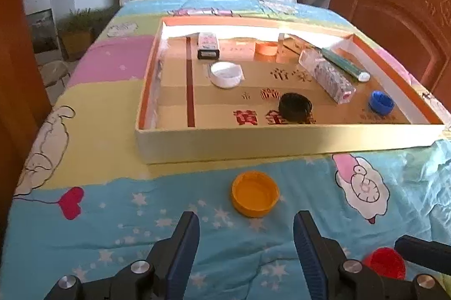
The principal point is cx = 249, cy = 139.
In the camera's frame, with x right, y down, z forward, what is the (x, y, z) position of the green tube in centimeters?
(12.7, -11.7, 30.9)
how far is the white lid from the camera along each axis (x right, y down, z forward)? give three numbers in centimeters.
(-2.2, -7.4, 23.7)
